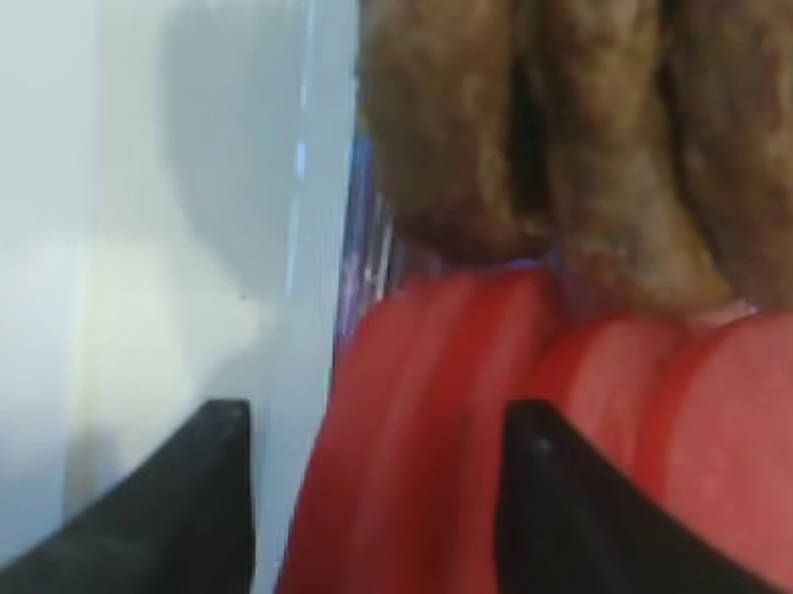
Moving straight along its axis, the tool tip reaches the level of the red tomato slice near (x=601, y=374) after 2.8 centimetres.
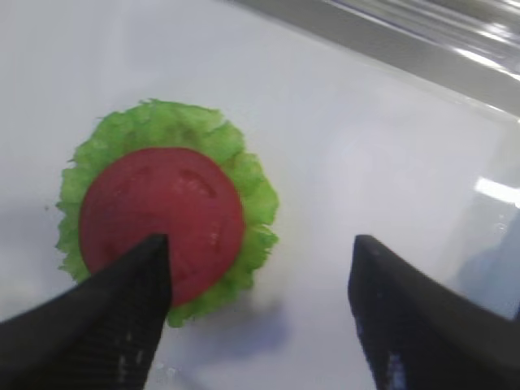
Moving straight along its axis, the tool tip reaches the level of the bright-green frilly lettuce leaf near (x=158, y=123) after 9.8 centimetres.
